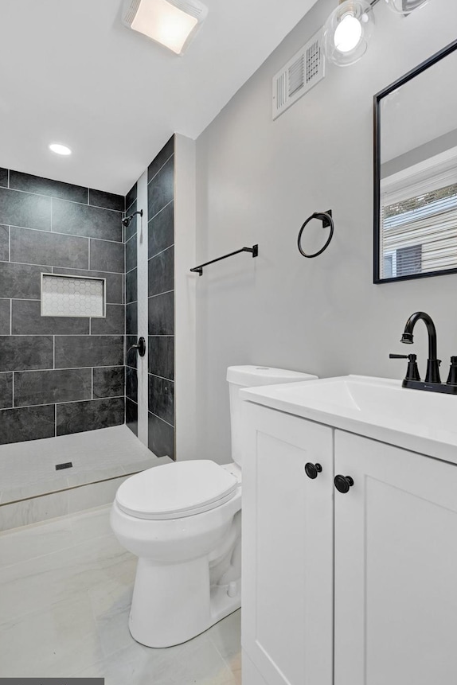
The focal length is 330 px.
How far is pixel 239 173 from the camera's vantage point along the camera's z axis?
70.2 inches

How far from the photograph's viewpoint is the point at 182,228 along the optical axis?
7.20 feet

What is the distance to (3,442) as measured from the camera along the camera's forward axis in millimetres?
2774

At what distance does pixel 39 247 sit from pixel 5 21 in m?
1.68

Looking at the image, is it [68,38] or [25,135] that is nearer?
[68,38]

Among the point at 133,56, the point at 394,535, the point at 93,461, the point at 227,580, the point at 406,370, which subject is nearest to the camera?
the point at 394,535

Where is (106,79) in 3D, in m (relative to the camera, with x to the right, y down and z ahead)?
(-0.64, -1.39, 1.75)

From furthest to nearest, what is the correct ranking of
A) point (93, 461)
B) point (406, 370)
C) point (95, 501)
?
point (93, 461) → point (95, 501) → point (406, 370)

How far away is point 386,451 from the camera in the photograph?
55 centimetres

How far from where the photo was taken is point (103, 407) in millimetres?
3173

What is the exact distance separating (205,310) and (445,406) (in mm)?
1527

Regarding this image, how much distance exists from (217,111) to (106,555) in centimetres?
247

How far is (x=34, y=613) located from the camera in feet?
4.20

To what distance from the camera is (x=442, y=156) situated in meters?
0.91

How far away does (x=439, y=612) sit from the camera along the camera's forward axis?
480 mm

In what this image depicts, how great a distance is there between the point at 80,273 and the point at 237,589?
273 cm

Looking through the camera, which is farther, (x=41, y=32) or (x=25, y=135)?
(x=25, y=135)

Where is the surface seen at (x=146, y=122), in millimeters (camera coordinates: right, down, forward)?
(-522, -1403, 2107)

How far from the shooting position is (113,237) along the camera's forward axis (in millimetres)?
3203

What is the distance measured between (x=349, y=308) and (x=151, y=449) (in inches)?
80.2

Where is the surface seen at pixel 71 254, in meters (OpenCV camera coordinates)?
(-1.40, -0.79, 3.00)

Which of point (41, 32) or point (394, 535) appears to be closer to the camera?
point (394, 535)

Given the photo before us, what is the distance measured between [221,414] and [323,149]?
56.1 inches
